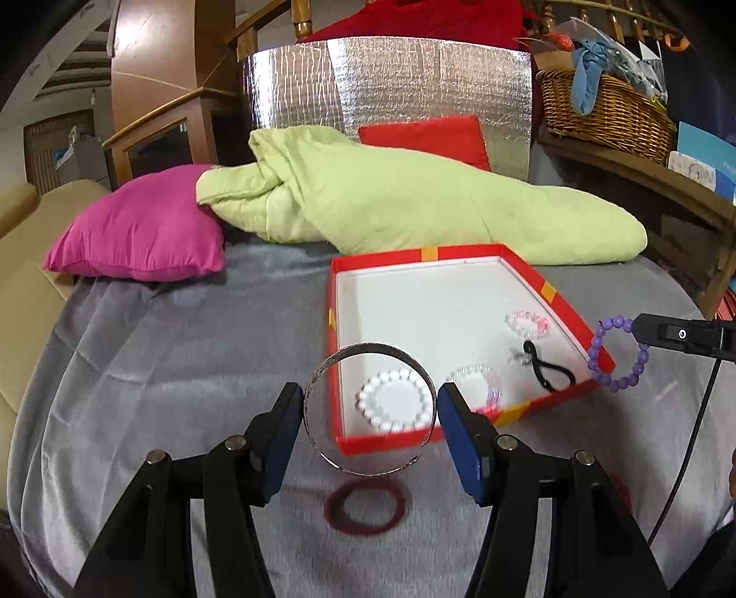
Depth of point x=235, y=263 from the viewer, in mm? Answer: 454 mm
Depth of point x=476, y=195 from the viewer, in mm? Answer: 375 mm
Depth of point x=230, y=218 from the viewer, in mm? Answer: 399 mm
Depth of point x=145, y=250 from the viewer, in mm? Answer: 349 mm
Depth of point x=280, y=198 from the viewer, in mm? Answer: 380 mm
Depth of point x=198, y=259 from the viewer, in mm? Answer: 378 mm
